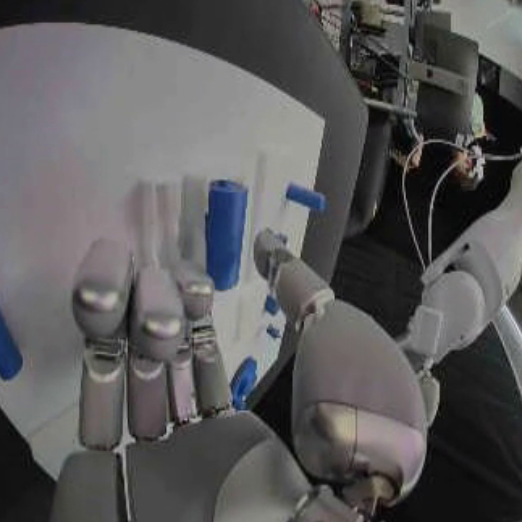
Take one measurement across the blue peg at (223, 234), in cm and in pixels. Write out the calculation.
Real span ≈ 2.4 cm
Edges: (205, 233), (242, 237)
Apparent span = √((242 - 205)² + (237 - 233)²) = 37 px
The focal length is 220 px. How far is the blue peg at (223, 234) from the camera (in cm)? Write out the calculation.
Distance from the camera = focal length × real span / apparent span = 220 × 2.4 / 37 = 14.3 cm
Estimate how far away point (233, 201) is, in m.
0.127
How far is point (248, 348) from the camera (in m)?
0.298
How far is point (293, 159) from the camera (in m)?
0.217
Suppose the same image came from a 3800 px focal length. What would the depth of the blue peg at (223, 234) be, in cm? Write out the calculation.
Distance from the camera = focal length × real span / apparent span = 3800 × 2.4 / 37 = 246.5 cm
